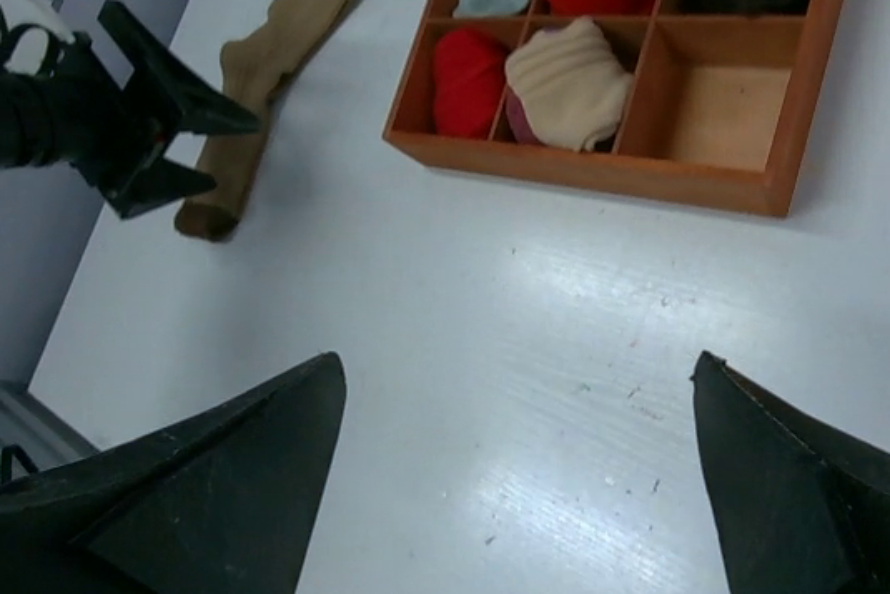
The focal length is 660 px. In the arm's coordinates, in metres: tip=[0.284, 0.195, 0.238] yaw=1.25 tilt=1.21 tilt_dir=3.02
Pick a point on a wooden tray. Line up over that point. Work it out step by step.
Wooden tray: pixel (722, 99)
Where the gripper would land: (736, 433)
Gap right in the image ≈ 0.009 m (measured in the arm's xy plane; from this camera angle, the point appears left of the landing spot)
Gap up in the image ≈ 0.191 m
Image right, in the arm's axes = (cos(yaw), sin(yaw)) = (cos(1.25), sin(1.25)) = (0.315, 0.949)
Image up, in the arm's axes = (-sin(yaw), cos(yaw)) = (-0.949, 0.315)
Move = gap right · image right + gap up · image up = 0.009 · (0.315, 0.949) + 0.191 · (-0.949, 0.315) = (-0.178, 0.069) m
Target = tip + move = (0.284, 0.195) + (-0.178, 0.069) = (0.106, 0.264) m
Distance to move = √((-0.178)² + 0.069²) = 0.191 m
Lined up before moving (within 0.02 m)? 0.191 ≥ 0.02, so no
